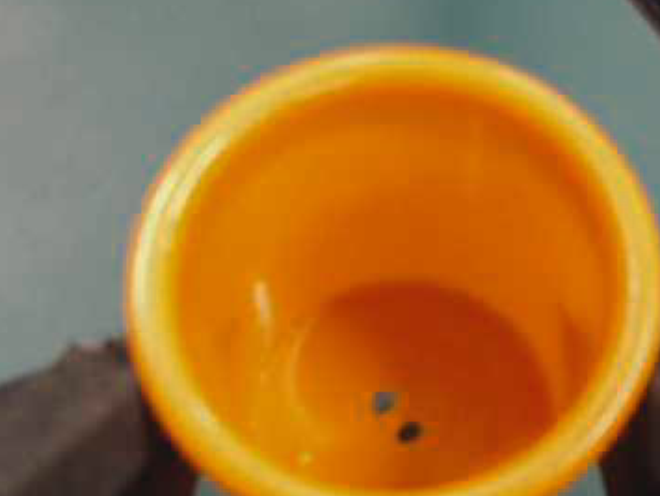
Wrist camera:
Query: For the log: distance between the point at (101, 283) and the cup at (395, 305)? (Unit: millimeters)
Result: about 55 mm
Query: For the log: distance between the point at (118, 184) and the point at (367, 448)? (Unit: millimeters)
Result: about 70 mm
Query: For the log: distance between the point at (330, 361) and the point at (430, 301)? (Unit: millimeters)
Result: about 16 mm
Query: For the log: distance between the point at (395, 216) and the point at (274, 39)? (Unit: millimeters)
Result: about 70 mm
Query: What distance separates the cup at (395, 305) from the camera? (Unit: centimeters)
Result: about 16.4 cm
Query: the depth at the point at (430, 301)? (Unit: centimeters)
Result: about 16.3 cm
